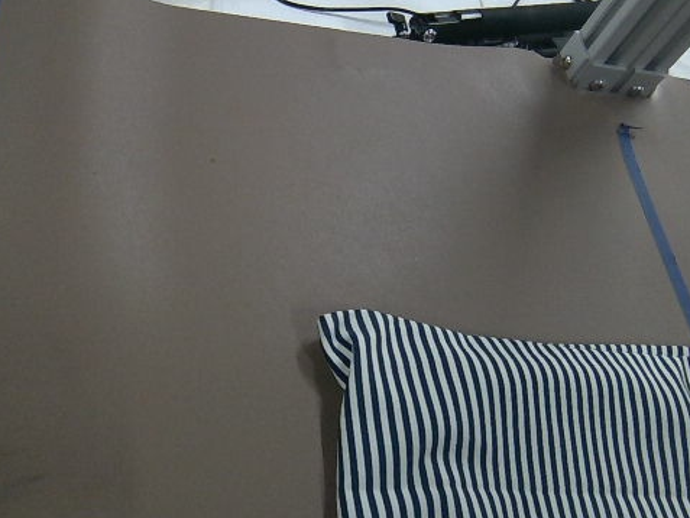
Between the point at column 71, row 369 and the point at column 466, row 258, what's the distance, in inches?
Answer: 8.4 inches
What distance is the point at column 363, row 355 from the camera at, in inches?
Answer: 12.4 inches
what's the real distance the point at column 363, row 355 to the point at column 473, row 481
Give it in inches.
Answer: 3.0 inches
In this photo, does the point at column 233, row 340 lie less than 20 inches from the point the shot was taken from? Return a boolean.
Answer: true
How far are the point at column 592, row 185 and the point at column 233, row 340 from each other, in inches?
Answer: 10.2 inches
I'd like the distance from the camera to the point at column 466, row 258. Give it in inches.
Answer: 14.9 inches
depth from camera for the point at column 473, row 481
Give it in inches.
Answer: 12.1 inches
